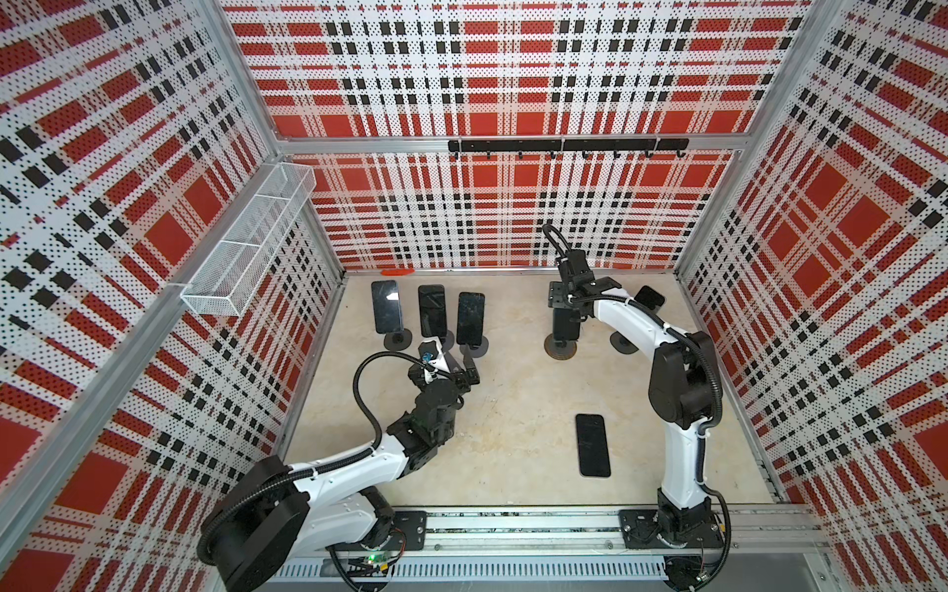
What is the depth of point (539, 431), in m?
0.886
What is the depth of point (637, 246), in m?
1.212
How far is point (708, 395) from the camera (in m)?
0.552
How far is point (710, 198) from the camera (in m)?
1.051
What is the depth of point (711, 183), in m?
1.020
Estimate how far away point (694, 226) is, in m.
1.133
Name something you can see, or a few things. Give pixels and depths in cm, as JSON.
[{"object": "tilted front black phone", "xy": [593, 455], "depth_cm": 84.3}, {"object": "black hook rail", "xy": [648, 145], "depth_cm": 89.4}, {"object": "black phone", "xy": [382, 292], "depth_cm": 99.2}, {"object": "stand", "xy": [395, 341], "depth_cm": 105.2}]
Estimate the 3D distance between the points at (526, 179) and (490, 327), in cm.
44.1
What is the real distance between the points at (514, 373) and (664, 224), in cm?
67.0
